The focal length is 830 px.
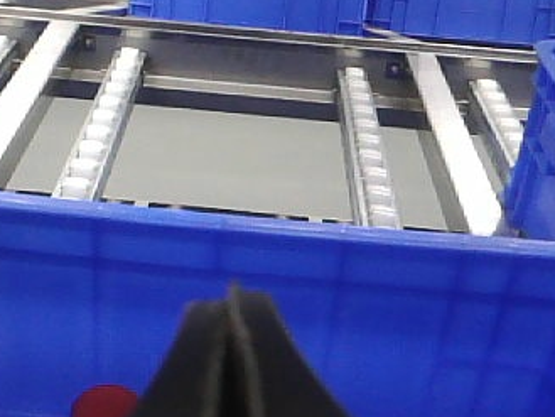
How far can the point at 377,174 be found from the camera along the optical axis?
0.87 metres

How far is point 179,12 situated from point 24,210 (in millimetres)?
1058

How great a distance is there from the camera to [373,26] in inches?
70.46

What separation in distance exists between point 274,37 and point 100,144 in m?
0.35

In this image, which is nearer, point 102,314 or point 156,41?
point 102,314

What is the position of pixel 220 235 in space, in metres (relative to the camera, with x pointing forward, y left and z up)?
(0.463, 0.032, -0.015)

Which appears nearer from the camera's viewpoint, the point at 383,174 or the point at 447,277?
the point at 447,277

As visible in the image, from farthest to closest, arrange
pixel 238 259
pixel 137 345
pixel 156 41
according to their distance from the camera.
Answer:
pixel 156 41
pixel 137 345
pixel 238 259

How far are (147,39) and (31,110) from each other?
0.26 m

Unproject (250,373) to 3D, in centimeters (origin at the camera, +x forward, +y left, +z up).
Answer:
(9.2, 0.3, -1.8)

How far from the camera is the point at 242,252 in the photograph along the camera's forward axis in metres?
0.47

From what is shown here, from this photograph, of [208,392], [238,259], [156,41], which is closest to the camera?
[208,392]

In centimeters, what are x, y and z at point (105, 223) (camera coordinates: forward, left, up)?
(45.8, 9.6, -0.9)

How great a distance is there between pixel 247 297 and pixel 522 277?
0.39 m

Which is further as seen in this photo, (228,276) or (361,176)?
(361,176)

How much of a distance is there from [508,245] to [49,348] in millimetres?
274

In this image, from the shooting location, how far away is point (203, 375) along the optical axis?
0.301ft

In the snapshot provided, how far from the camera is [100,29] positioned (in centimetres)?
108.8

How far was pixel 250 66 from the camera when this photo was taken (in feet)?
3.67

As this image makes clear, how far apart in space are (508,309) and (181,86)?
0.70 metres

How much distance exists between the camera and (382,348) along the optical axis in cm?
50.5

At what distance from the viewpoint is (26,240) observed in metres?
0.46

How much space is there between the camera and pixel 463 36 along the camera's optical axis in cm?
179.4
